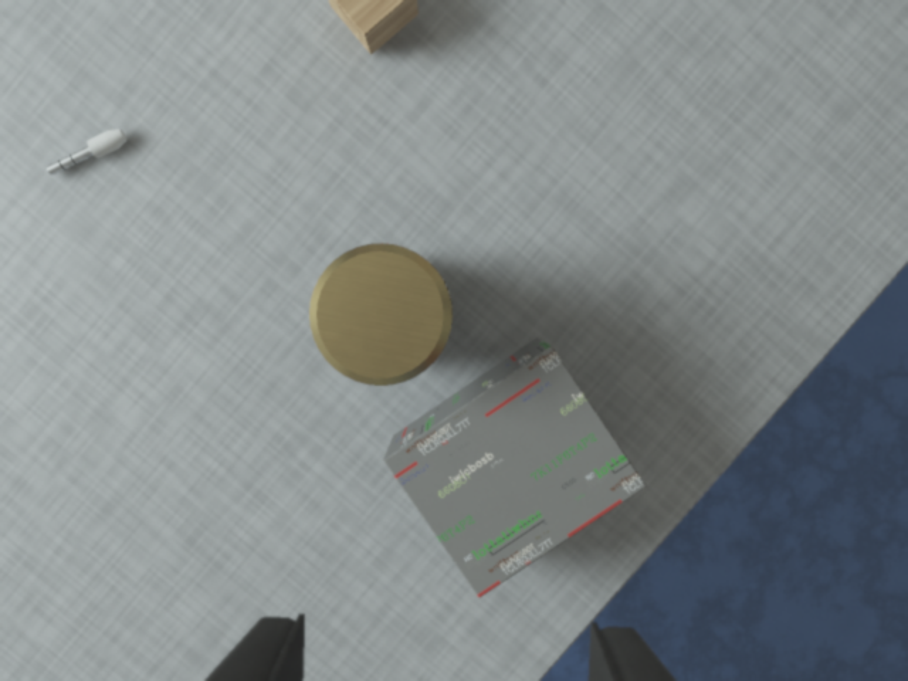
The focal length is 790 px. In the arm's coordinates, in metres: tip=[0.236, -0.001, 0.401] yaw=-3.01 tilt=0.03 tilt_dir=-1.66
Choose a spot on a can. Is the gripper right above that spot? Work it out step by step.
Can: at (380, 314)
Spot straight below the gripper: (451, 369)
Gap right in the image: about -0.033 m
Gap up in the image: about 0.036 m
Image right, in the arm's axes = (cos(yaw), sin(yaw)) = (cos(-3.01), sin(-3.01)) = (-0.991, -0.131)
Image up, in the arm's axes = (-sin(yaw), cos(yaw)) = (0.131, -0.991)
Move = gap right * image right + gap up * image up = -0.033 * (-0.991, -0.131) + 0.036 * (0.131, -0.991) = (0.037, -0.031) m
Goal = tip + move = (0.236, -0.001) + (0.037, -0.031) = (0.273, -0.032) m
Distance to move = sqrt(0.037^2 + (-0.031)^2) = 0.048 m
Lined up (within 0.02 m)? 0.048 >= 0.02, so no
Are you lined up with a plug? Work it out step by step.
Plug: at (92, 149)
Spot straight below the gripper: (451, 369)
Gap right in the image: about -0.215 m
Gap up in the image: about 0.123 m
Image right, in the arm's axes = (cos(yaw), sin(yaw)) = (cos(-3.01), sin(-3.01)) = (-0.991, -0.131)
Image up, in the arm's axes = (-sin(yaw), cos(yaw)) = (0.131, -0.991)
Move = gap right * image right + gap up * image up = -0.215 * (-0.991, -0.131) + 0.123 * (0.131, -0.991) = (0.229, -0.094) m
Goal = tip + move = (0.236, -0.001) + (0.229, -0.094) = (0.465, -0.095) m
Distance to move = sqrt(0.229^2 + (-0.094)^2) = 0.248 m
Lined up (within 0.02 m)? 0.248 >= 0.02, so no
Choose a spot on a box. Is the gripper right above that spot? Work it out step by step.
Box: at (511, 466)
Spot straight below the gripper: (451, 369)
Gap right in the image: about 0.034 m
Gap up in the image: about -0.043 m
Image right, in the arm's axes = (cos(yaw), sin(yaw)) = (cos(-3.01), sin(-3.01)) = (-0.991, -0.131)
Image up, in the arm's axes = (-sin(yaw), cos(yaw)) = (0.131, -0.991)
Move = gap right * image right + gap up * image up = 0.034 * (-0.991, -0.131) + (-0.043) * (0.131, -0.991) = (-0.039, 0.038) m
Goal = tip + move = (0.236, -0.001) + (-0.039, 0.038) = (0.197, 0.037) m
Distance to move = sqrt((-0.039)^2 + 0.038^2) = 0.054 m
Lined up (within 0.02 m)? 0.054 >= 0.02, so no
